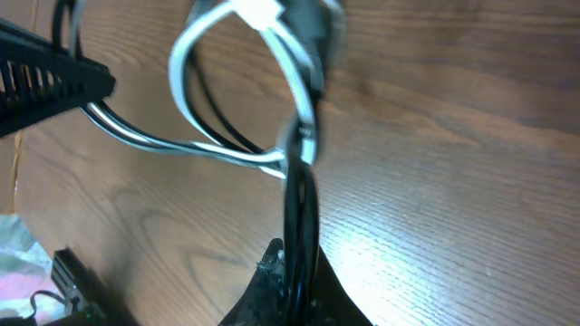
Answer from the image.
camera range to the surface at (55, 205):
627 mm.
the surface at (213, 265) depth:
349 mm.
point-to-point distance the surface at (213, 265)–the surface at (55, 205):
497 mm.
the surface at (207, 61) depth from viewpoint:
358 mm.
farther target (the surface at (420, 18), the surface at (161, 218)):
The surface at (161, 218).
the surface at (161, 218) distance from the surface at (209, 236):
99 mm.
distance camera to the surface at (209, 236):
352 mm.
the surface at (204, 254) observed depth:
357 mm.
